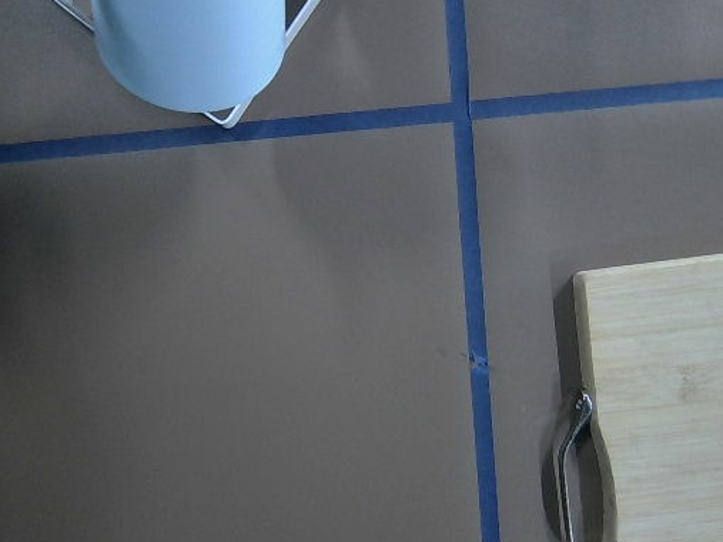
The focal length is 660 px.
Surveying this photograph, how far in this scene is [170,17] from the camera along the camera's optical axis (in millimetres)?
220

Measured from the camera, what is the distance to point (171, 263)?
349 millimetres

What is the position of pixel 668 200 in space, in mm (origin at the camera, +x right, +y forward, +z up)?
(159, 351, 36)

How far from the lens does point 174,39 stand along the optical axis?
22.7 centimetres

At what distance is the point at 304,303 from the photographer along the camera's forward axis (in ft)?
1.15

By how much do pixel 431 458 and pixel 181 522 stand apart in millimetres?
140

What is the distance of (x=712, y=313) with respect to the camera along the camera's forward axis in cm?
33.9

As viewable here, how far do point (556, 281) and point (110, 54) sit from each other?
0.24 metres

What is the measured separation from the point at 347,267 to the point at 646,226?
157 mm

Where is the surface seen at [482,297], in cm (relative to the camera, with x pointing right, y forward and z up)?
(6.4, 35.2, -1.4)

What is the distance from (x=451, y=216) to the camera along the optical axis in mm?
351

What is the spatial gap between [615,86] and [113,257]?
0.28 meters

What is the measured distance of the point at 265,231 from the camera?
1.148 ft

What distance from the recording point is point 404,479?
35.4cm

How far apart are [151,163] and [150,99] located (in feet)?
0.34

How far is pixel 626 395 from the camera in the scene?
1.115 ft

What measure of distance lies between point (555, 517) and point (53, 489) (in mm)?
272

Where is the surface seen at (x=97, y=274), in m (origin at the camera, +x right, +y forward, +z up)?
(-0.140, 0.348, -0.002)
